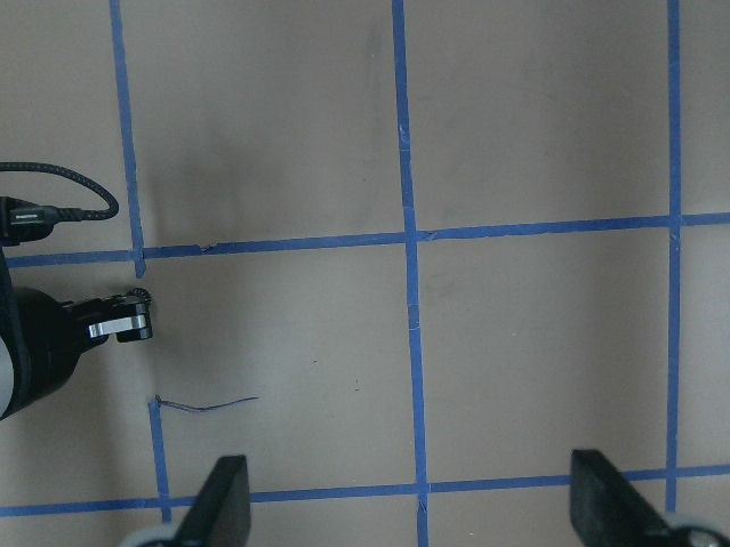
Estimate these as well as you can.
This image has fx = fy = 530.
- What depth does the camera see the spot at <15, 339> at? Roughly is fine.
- 30 centimetres.
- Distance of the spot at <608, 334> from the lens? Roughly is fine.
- 49 centimetres.
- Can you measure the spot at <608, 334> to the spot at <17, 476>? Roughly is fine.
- 57 centimetres.
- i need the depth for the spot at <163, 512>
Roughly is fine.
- 51 centimetres.
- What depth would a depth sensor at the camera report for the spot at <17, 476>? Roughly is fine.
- 51 centimetres.
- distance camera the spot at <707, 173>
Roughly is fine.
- 47 centimetres.
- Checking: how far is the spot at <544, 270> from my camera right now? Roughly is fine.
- 48 centimetres.
